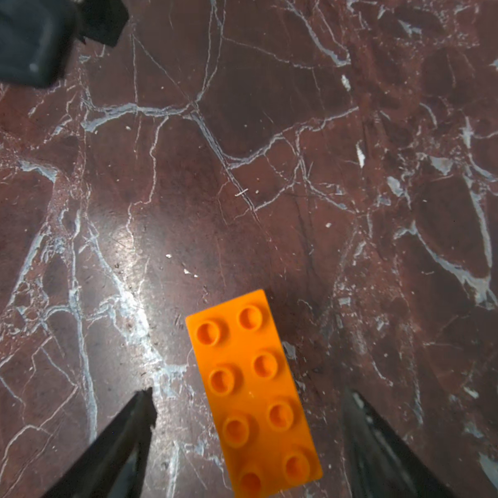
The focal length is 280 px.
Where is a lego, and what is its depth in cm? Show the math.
Position in the image: (247, 377)
Edges: (211, 409), (294, 383)
Size in the image = √((294 − 211)² + (409 − 383)²) = 87 px
Real size ≈ 3.1 cm
Depth = focal length × real size / size in the image = 280 × 3.1 / 87 = 10.0 cm
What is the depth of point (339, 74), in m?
0.190
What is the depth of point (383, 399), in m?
0.159
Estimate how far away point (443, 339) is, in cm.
16.1
